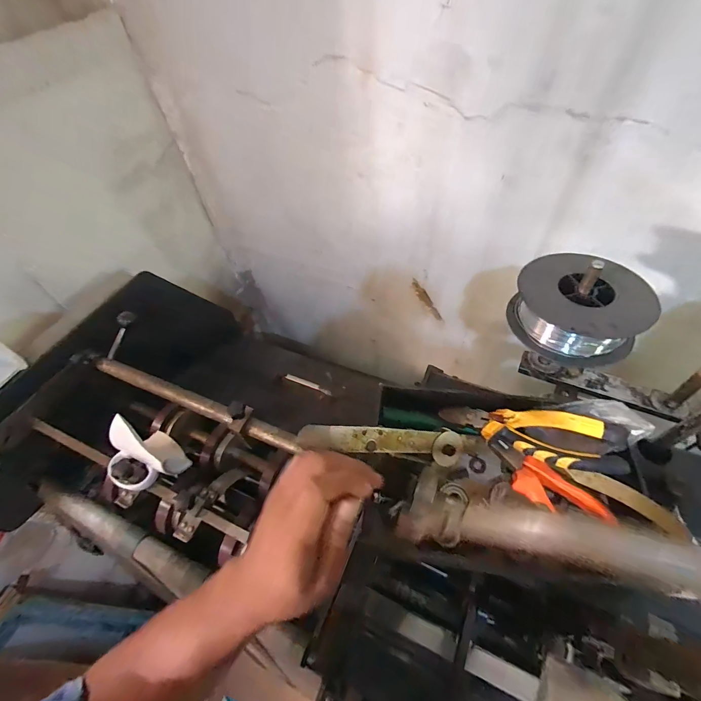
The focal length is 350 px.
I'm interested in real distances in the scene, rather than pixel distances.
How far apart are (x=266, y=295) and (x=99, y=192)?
1.611 ft

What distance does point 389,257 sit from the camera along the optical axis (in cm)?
81.3

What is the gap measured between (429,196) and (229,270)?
663 mm

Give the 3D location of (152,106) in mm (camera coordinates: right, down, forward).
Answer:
(-416, -513, 744)

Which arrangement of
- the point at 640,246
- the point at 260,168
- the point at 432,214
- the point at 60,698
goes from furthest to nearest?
the point at 260,168 > the point at 432,214 > the point at 640,246 > the point at 60,698

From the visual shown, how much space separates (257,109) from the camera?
2.311ft

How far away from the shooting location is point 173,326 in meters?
0.743

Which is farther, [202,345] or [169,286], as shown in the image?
[202,345]

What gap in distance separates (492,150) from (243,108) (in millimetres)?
498

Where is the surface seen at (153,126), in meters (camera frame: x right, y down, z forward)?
(-0.421, -0.477, 0.757)

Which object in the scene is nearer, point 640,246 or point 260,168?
point 640,246

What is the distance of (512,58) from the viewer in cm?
46.1

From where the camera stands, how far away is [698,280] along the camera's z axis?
558 millimetres

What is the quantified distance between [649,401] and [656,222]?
0.931 ft

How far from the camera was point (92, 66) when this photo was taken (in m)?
0.646

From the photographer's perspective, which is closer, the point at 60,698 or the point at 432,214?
the point at 60,698

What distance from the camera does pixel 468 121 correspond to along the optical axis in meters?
0.529

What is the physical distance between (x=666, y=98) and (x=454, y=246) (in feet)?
1.137

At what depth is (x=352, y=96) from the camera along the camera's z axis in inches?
22.89

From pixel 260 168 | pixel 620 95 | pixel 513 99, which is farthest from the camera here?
pixel 260 168

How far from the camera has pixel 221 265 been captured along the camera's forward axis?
3.439 feet

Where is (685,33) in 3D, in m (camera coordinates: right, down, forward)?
(0.357, -0.338, 0.378)

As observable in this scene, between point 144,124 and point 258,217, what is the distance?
0.287 metres
